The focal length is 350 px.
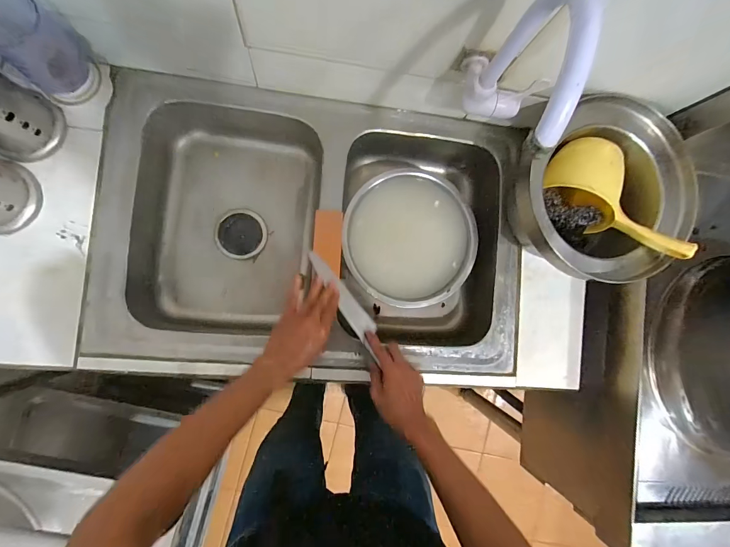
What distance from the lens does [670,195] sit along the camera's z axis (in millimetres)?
621

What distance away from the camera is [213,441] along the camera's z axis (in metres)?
0.428

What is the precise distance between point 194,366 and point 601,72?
895mm

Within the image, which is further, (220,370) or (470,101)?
(220,370)

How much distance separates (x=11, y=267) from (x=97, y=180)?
8.22 inches

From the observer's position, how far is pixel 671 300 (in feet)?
2.279

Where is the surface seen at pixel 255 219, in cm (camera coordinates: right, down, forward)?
(-23.3, -11.6, 75.4)

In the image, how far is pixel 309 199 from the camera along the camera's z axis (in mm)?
787

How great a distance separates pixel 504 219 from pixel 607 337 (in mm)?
315

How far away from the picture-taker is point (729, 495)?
0.723 metres

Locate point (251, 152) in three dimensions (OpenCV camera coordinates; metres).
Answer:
(-0.247, -0.263, 0.771)

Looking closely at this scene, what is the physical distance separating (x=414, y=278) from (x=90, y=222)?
58.5 cm

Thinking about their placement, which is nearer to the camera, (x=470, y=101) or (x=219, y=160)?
(x=470, y=101)

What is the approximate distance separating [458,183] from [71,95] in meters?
0.728

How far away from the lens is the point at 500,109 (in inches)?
20.96

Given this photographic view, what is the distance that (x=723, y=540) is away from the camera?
630mm

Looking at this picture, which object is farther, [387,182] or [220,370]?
[387,182]

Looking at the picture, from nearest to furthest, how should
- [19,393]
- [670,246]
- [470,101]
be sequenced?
1. [470,101]
2. [670,246]
3. [19,393]

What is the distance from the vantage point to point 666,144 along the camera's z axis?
59.6 centimetres

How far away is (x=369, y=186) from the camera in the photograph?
705 millimetres

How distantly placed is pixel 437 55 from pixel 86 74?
53.0cm

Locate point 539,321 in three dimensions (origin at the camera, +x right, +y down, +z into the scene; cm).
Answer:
(35.0, 9.7, 71.2)

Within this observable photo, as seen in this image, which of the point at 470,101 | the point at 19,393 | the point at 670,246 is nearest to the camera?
the point at 470,101
